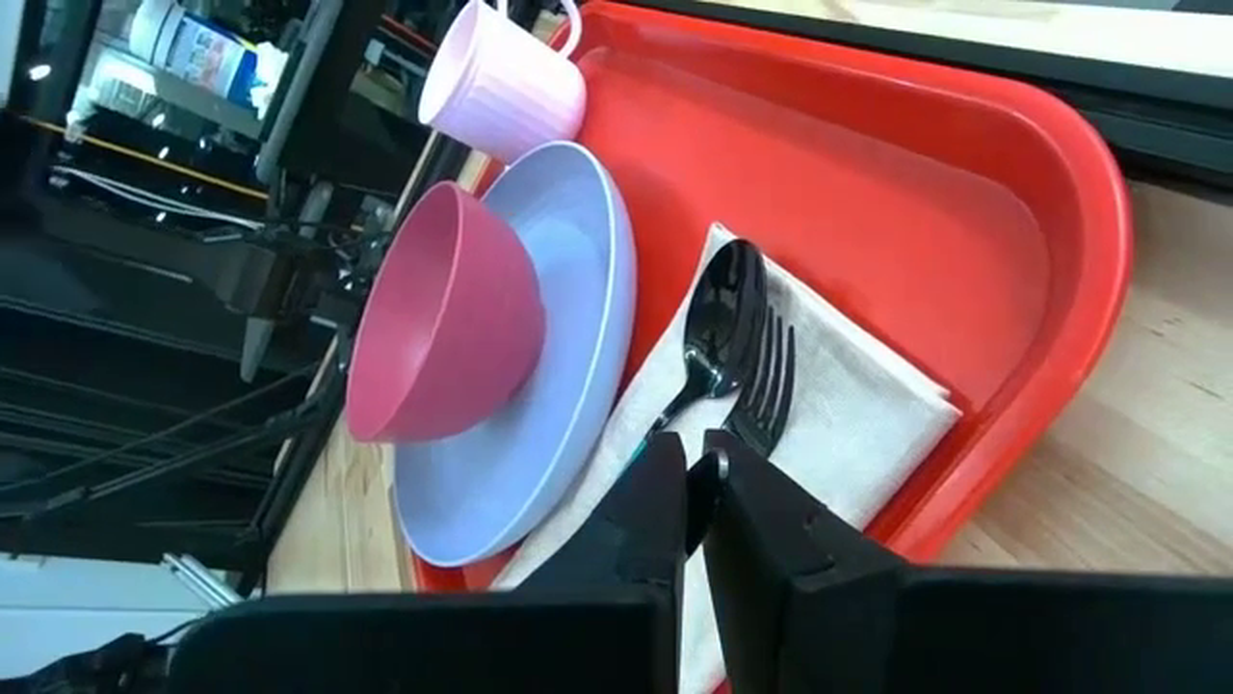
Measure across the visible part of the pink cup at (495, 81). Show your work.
Actual size ~ 10.8 cm
Endpoints: (424, 81), (584, 81)
Apparent size = 584 - 424 = 160 px
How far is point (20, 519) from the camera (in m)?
0.64
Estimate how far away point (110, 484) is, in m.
0.68
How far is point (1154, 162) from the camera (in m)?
0.15
